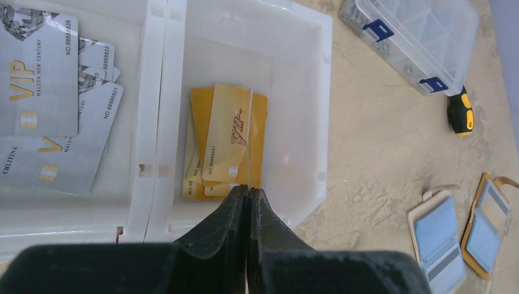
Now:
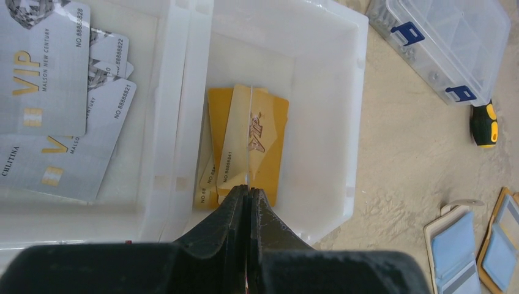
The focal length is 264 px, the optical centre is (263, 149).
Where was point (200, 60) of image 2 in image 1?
[176, 61]
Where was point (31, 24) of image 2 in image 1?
[24, 36]
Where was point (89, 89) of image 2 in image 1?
[80, 92]
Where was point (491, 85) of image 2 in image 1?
[462, 75]
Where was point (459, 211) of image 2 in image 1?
[441, 196]
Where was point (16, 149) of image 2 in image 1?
[15, 149]
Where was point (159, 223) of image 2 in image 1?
[145, 207]
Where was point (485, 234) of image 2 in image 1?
[468, 218]
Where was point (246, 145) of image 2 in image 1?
[228, 140]
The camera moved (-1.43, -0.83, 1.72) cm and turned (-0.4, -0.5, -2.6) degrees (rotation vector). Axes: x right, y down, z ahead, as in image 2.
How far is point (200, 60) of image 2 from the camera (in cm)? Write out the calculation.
Same point in image 1: (176, 61)
Lens distortion: small
Corrected for the turn = (176, 61) rotated by (0.4, 0.5, 2.6) degrees = (182, 55)
Parallax in x = 182 - 200 = -18 px
Pixels from centre = 182 - 263 = -81 px
Depth = (focal length * move right - pixels from centre * move ahead) / parallax = (264 * (-1.43) - (-81) * 1.72) / (-18) = (-377.52 - (-139.32)) / (-18) = -238.2 / (-18) = 13.2 cm
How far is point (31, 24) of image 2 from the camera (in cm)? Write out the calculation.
Same point in image 1: (24, 36)
Lens distortion: small
Corrected for the turn = (24, 36) rotated by (0.4, 0.5, 2.6) degrees = (33, 24)
Parallax in x = 33 - 31 = 2 px, too small to triangulate
Depth: about 15.6 cm
